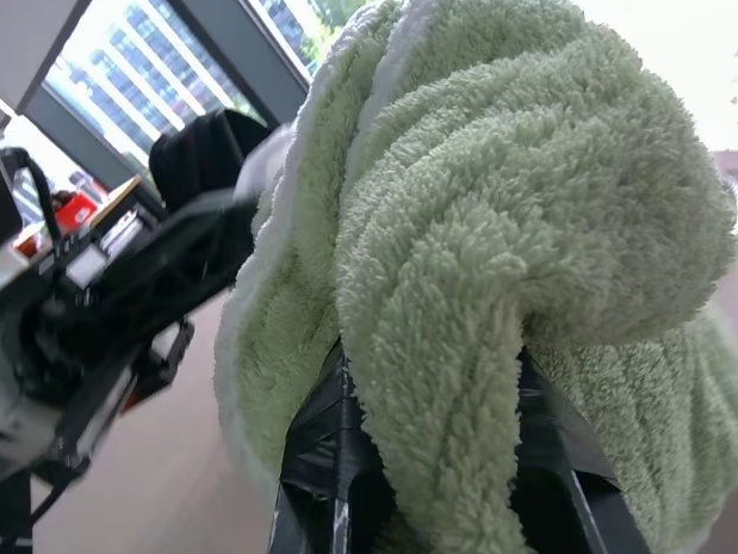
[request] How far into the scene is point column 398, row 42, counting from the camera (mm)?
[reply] 83 mm
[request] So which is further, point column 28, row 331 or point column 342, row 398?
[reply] Point column 28, row 331
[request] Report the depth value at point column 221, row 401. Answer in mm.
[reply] 102 mm
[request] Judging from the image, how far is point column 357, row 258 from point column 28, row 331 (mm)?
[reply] 127 mm
